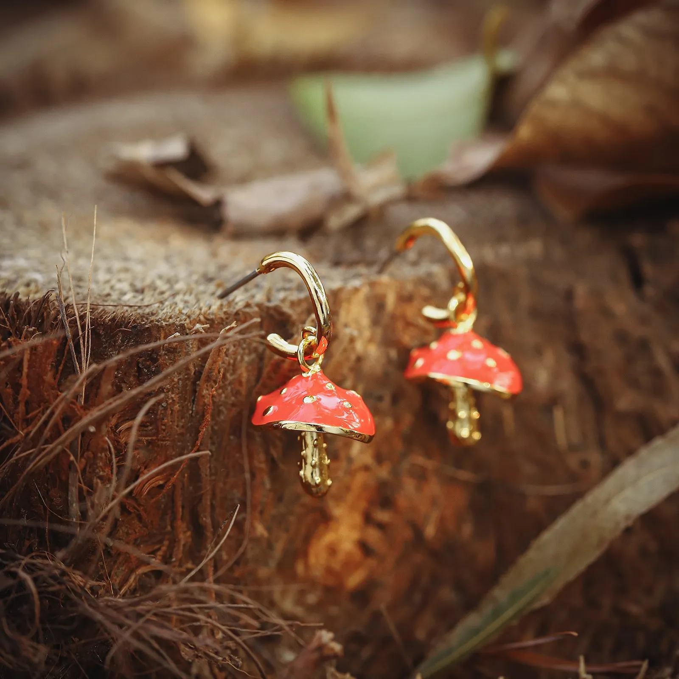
What would the red enamel mushroom cap at x=315, y=408 measure tip to tip? A rough figure will do.
-> 12 millimetres.
Can the hand, opened 9.6 millimetres, get around the fallen brown leaf at x=269, y=193?
1. Yes
2. No
-> 2. No
What's the physical length of the mushroom earring at x=310, y=386?
1. 45 millimetres
2. 27 millimetres
-> 2. 27 millimetres
